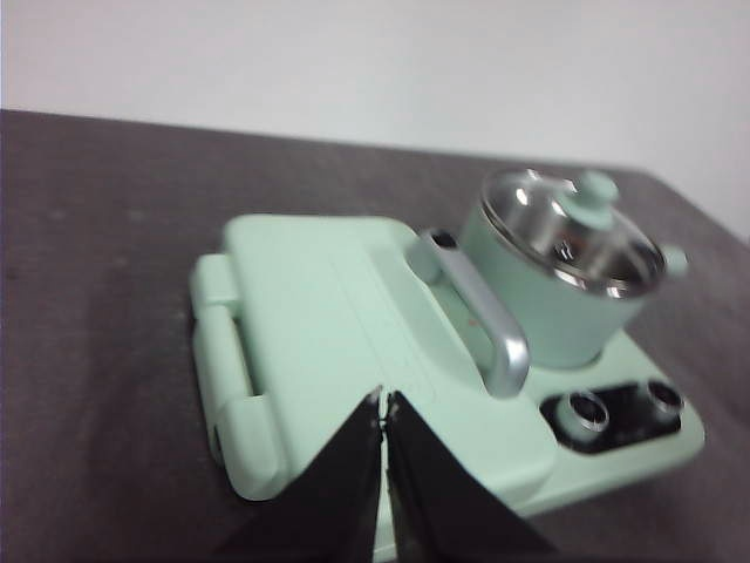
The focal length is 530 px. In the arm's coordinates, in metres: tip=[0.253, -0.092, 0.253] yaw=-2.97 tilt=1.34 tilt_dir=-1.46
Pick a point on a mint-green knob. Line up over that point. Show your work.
Mint-green knob: pixel (587, 205)
Spot straight below the gripper: below the picture
Error right in the picture ≈ 0.173 m
Error up in the picture ≈ 0.286 m
Picture right, in the arm's axes = (cos(yaw), sin(yaw)) = (cos(-2.97), sin(-2.97)) = (-0.985, -0.171)
Picture up, in the arm's axes = (-sin(yaw), cos(yaw)) = (0.171, -0.985)
Move = error right × picture right + error up × picture up = 0.173 × (-0.985, -0.171) + 0.286 × (0.171, -0.985) = (-0.121, -0.311) m
Target = tip + move = (0.253, -0.092) + (-0.121, -0.311) = (0.132, -0.403) m
Length of the move = √((-0.121)² + (-0.311)²) = 0.334 m
Lined up before the move (within 0.02 m)? 0.334 ≥ 0.02, so no
